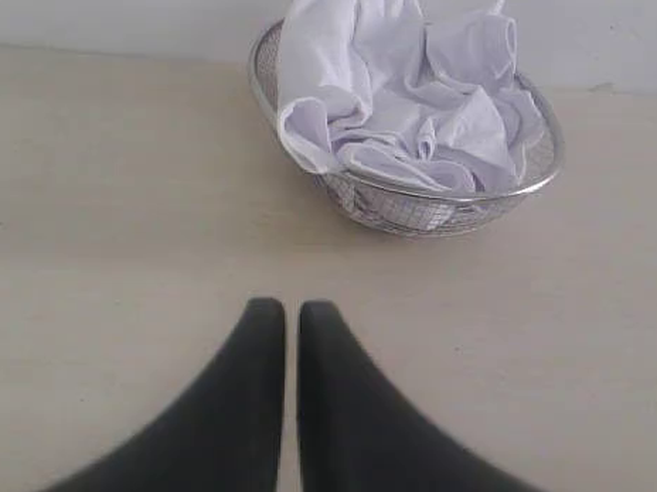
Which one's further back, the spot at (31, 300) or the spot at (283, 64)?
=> spot at (283, 64)
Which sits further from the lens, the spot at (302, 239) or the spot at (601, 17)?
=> spot at (601, 17)
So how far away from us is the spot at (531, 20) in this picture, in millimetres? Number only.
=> 660
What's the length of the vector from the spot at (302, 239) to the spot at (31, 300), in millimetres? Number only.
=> 165
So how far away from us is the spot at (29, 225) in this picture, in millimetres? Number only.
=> 432
